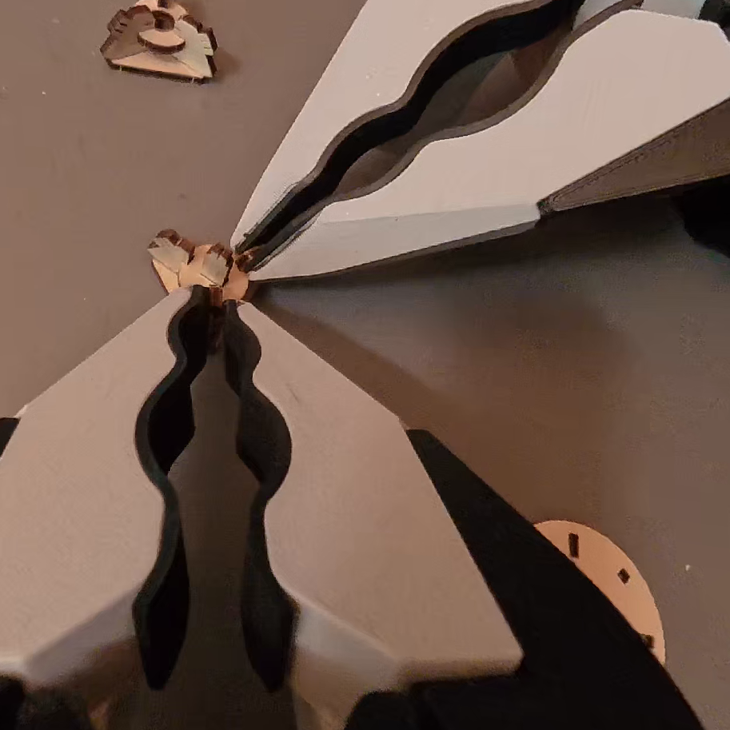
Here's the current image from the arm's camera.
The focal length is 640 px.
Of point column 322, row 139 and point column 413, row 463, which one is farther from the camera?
point column 322, row 139
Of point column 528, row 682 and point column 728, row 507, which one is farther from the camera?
point column 728, row 507
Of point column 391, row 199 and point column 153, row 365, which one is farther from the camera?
point column 391, row 199
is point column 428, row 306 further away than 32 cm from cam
no
